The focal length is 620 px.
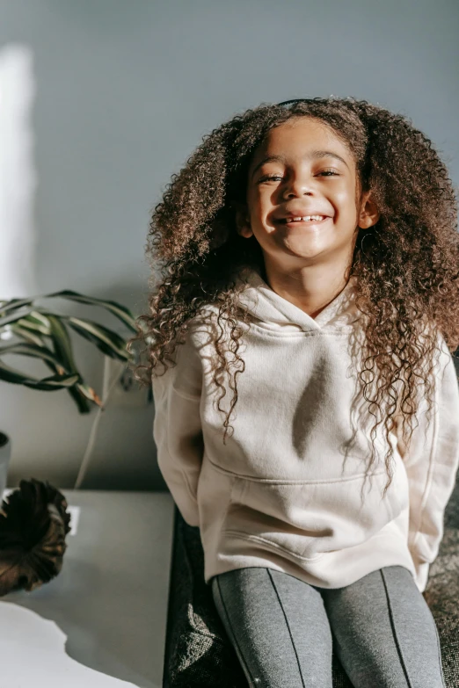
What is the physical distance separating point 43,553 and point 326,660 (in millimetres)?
420

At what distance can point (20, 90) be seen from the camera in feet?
3.25

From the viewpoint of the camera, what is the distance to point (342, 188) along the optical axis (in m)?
0.67

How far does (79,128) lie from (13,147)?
114 mm

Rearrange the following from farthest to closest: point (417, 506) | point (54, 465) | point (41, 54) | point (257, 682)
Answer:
point (54, 465), point (41, 54), point (417, 506), point (257, 682)

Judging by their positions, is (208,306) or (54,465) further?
(54,465)

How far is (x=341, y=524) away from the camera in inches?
29.8

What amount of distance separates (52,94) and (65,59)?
6 cm

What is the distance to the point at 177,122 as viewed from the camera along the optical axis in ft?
3.27

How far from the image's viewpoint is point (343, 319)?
73 cm

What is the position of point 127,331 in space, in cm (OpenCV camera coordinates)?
(-18, -2, 110)

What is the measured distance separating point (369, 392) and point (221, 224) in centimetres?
26

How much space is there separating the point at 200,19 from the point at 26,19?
10.6 inches

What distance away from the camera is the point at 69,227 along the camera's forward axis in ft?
3.44

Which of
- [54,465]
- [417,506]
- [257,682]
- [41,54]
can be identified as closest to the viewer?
[257,682]

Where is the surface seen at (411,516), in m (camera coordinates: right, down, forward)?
(0.24, 0.23, 0.84)

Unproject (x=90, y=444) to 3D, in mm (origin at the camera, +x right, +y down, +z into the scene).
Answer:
(-253, 182, 1131)

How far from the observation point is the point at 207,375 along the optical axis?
0.75 m

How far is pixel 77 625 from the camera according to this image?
0.83 meters

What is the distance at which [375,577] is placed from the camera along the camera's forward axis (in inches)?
30.0

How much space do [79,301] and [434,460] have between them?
579 mm

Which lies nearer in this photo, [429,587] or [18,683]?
[18,683]
